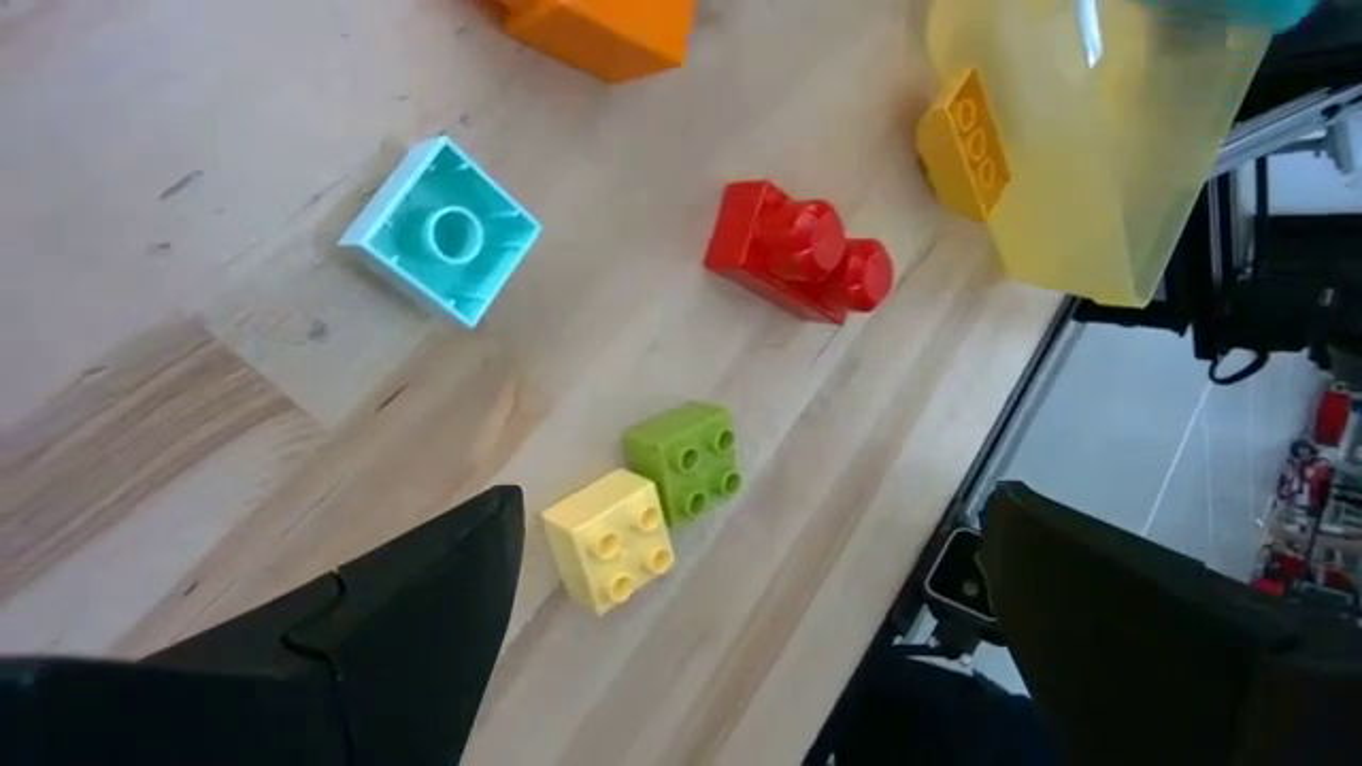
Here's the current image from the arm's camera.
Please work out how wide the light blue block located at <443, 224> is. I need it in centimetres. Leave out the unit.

3.4

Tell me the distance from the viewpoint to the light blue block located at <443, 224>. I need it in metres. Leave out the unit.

0.162

